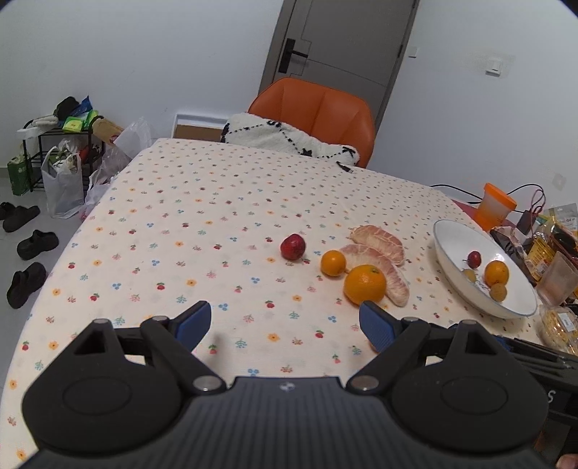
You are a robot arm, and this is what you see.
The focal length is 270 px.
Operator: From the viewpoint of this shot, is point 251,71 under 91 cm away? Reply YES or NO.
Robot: NO
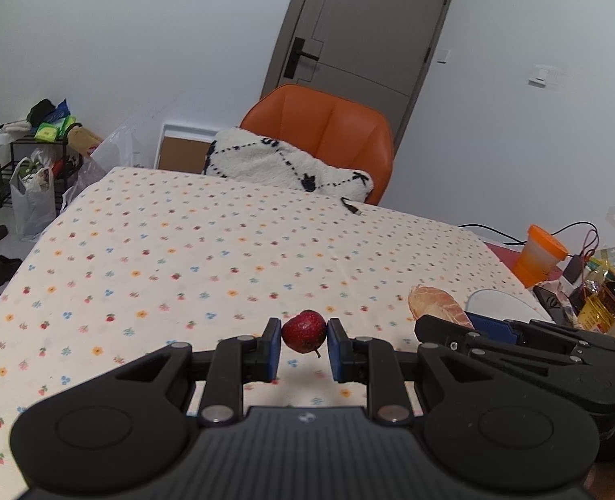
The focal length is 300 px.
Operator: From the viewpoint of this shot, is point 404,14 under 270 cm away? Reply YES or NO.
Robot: YES
